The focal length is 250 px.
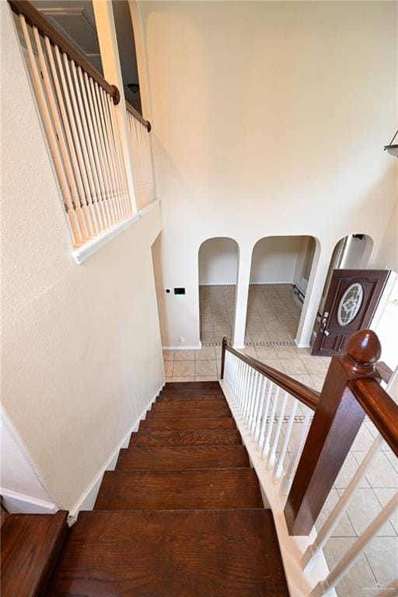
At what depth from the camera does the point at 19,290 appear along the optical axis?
894 millimetres

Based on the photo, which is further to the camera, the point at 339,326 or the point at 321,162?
the point at 339,326

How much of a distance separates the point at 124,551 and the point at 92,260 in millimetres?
1393

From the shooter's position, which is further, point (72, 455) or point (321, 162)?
point (321, 162)

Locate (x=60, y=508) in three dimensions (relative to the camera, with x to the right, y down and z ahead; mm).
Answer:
(-657, 996, 1173)

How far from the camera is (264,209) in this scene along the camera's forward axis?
3844 mm

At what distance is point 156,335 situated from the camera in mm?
3312

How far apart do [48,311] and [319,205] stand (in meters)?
4.03

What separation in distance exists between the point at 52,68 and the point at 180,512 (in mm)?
2184

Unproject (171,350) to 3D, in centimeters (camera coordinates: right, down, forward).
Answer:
(-56, 106, 499)

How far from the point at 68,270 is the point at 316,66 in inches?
154

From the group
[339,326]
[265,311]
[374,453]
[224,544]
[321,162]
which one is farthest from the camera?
[265,311]

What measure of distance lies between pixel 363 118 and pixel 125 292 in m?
3.90

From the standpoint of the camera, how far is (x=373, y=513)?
93.2 inches

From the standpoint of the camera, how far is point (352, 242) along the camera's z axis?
16.1 feet

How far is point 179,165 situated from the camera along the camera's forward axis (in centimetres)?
354

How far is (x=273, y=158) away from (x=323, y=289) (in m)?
2.61

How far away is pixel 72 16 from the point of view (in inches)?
113

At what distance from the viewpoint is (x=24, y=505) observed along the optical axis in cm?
112

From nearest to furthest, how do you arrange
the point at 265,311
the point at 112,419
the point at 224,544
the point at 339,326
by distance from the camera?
1. the point at 224,544
2. the point at 112,419
3. the point at 339,326
4. the point at 265,311

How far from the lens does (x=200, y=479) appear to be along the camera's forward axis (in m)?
1.53

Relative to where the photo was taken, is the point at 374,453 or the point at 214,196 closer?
the point at 374,453

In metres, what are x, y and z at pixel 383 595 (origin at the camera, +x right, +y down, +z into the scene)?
(0.44, 0.70, 0.58)
